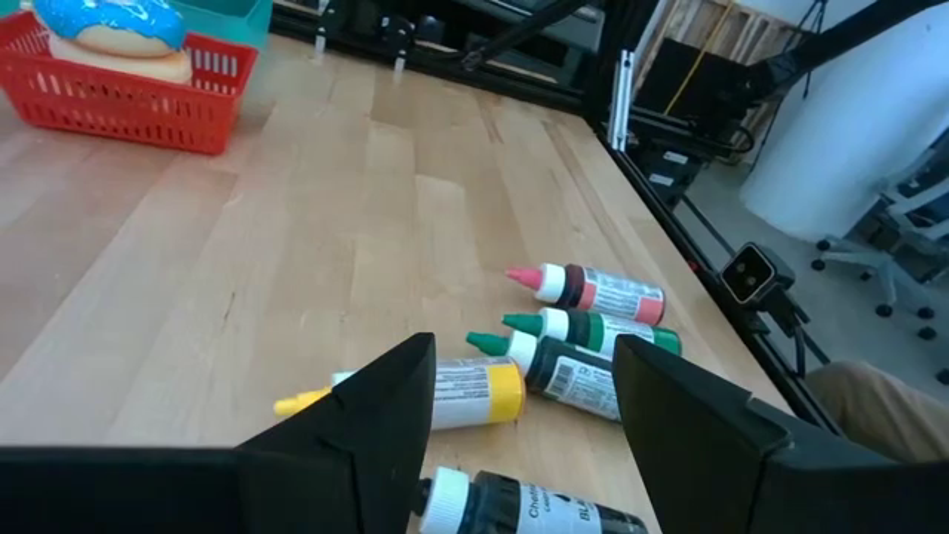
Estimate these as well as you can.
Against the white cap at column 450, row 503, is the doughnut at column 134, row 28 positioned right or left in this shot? left
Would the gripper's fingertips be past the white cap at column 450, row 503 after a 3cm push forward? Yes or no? no
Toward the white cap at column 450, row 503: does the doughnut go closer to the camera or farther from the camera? closer
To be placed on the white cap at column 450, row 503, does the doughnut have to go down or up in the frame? down
